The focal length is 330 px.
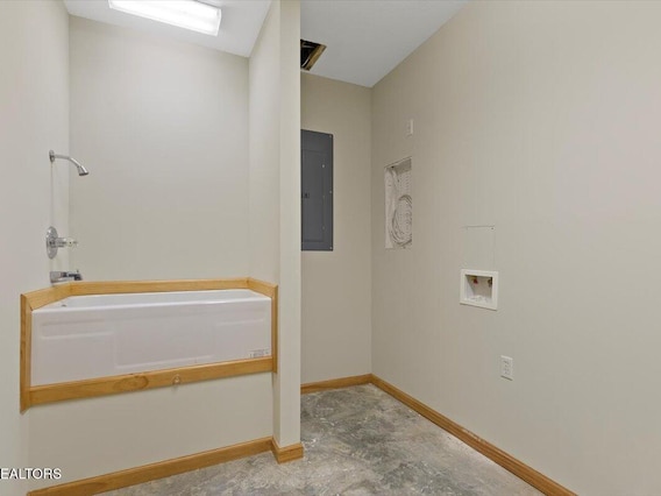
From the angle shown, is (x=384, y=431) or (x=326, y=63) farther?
(x=326, y=63)

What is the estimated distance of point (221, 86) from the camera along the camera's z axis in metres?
2.40

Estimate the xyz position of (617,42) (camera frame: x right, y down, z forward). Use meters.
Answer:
(1.12, -0.80, 1.28)

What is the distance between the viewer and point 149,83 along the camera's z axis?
2203mm

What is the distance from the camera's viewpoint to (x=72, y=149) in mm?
2022

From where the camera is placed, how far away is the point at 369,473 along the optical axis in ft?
5.44

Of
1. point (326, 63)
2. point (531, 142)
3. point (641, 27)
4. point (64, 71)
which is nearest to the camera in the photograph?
point (641, 27)

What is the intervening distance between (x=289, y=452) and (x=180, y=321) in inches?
35.5

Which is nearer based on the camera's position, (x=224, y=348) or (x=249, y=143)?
(x=224, y=348)

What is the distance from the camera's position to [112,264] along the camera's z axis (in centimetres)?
211

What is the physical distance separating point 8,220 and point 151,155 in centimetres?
110

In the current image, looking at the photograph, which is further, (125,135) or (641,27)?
(125,135)

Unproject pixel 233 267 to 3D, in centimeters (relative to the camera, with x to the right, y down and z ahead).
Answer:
(-73, 14, 244)

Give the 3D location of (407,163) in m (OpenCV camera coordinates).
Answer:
(0.59, -0.65, 2.51)

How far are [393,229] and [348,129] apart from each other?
3.20 feet

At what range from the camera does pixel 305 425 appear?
212 cm

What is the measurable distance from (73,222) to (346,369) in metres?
2.25

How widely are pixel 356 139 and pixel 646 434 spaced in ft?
8.31

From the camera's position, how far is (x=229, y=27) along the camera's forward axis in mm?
2115

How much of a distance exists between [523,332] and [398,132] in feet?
5.51

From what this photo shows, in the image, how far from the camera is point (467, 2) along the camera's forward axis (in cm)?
193

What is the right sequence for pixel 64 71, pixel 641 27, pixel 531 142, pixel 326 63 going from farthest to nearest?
pixel 326 63 > pixel 64 71 > pixel 531 142 > pixel 641 27

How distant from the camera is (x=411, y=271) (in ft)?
7.95
